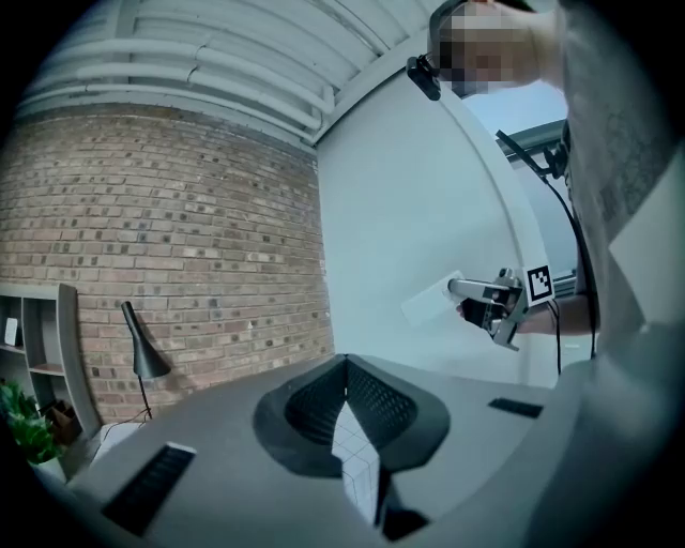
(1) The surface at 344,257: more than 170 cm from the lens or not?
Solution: No.
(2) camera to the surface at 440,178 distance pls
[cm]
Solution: 61.4 cm.
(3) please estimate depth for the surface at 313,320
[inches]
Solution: It's roughly 39.3 in from the lens.
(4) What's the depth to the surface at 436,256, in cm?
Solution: Approximately 64.1 cm.
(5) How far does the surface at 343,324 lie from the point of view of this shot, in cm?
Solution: It's 101.9 cm away.
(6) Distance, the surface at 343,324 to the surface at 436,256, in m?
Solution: Just about 0.686 m.
